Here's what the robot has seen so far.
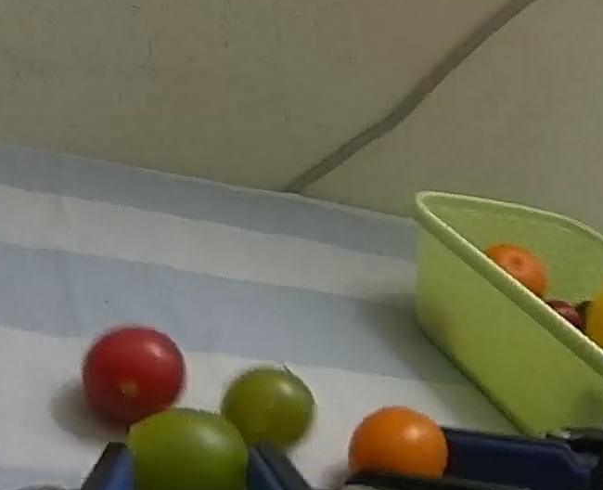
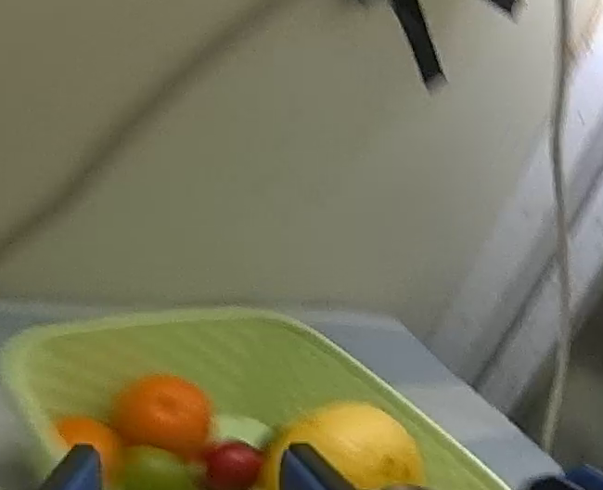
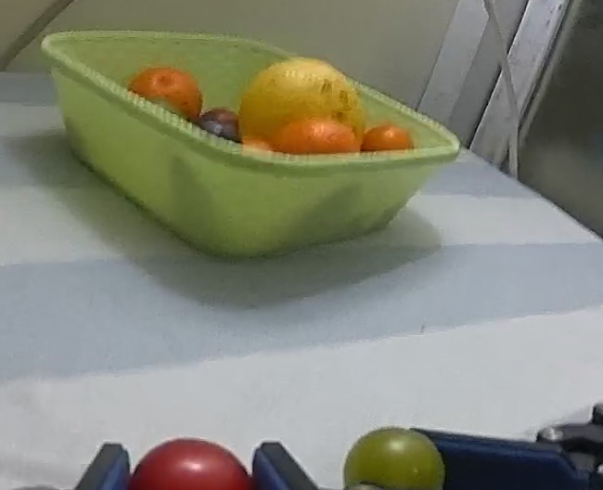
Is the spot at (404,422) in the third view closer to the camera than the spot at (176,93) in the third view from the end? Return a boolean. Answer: True
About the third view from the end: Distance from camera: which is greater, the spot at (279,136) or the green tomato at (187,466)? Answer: The spot at (279,136)
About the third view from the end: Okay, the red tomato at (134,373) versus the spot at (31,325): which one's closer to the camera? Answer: The red tomato at (134,373)
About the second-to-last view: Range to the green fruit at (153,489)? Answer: 0.236 m
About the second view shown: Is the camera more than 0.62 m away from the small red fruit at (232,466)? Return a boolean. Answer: False
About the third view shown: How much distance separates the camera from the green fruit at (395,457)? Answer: 0.177 m
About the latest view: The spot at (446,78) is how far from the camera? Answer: 0.698 m
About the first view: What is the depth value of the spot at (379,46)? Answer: 0.425 m
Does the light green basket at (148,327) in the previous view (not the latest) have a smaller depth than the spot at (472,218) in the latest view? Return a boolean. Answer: True
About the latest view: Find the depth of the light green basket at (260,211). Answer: 0.275 m
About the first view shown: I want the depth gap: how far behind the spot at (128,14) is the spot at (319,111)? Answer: 0.074 m
